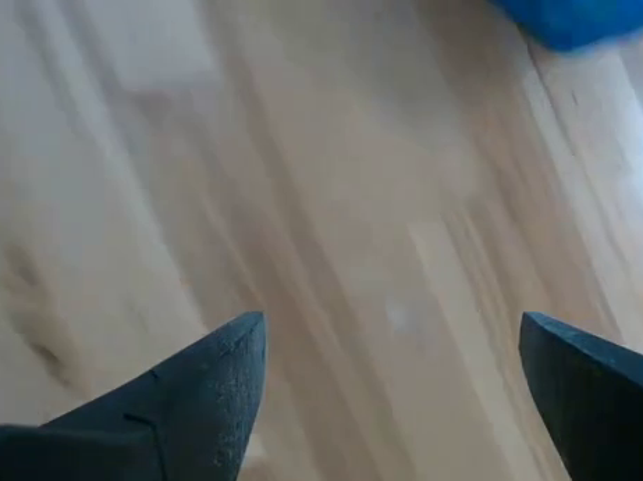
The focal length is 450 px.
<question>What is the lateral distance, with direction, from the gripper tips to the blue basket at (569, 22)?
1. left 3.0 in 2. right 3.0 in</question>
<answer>2</answer>
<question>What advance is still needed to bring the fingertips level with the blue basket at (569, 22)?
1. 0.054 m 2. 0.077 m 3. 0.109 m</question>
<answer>3</answer>
